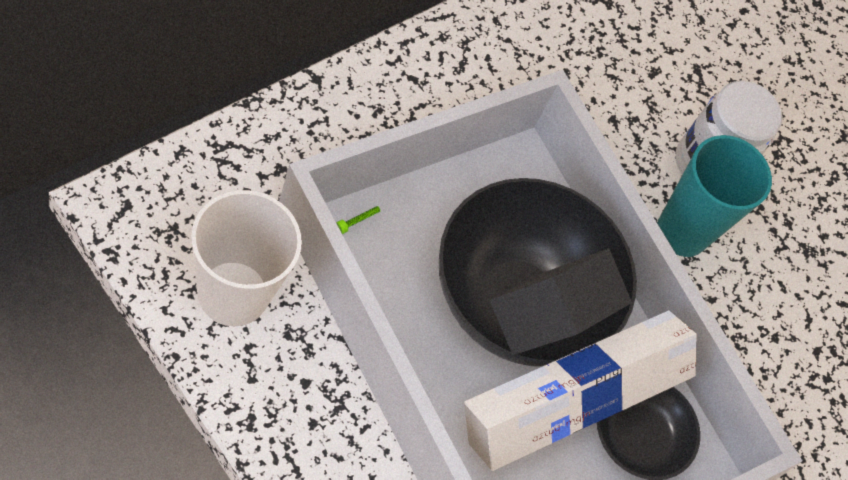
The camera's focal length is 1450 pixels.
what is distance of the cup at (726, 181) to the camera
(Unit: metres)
Approximately 1.24 meters.
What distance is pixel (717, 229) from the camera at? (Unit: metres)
Approximately 1.21 meters.
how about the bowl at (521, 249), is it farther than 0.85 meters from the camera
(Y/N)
Y.
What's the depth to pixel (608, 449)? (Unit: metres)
Approximately 1.15 meters.
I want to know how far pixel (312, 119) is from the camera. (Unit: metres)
Approximately 1.25 meters.
